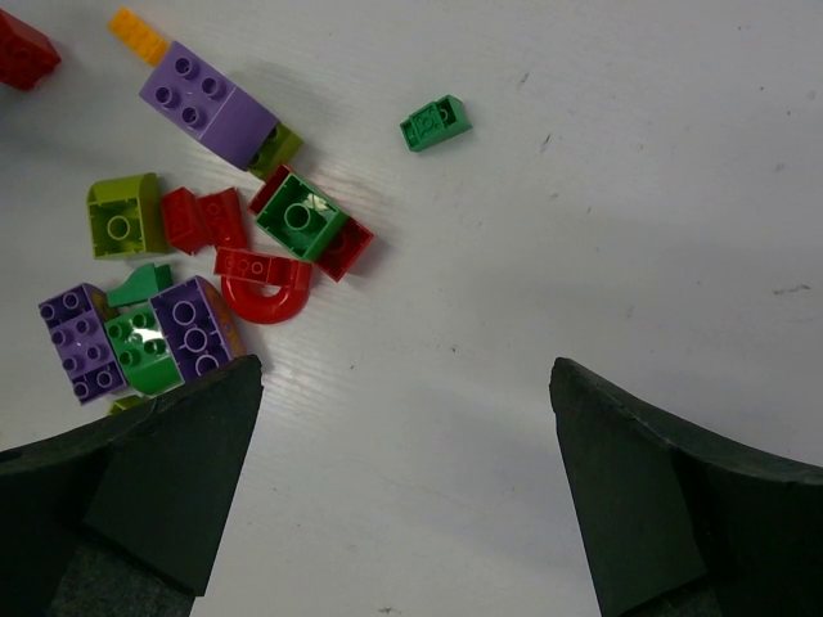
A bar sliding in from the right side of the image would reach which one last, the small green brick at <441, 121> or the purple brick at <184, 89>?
the purple brick
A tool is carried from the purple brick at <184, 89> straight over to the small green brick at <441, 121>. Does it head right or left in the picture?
right
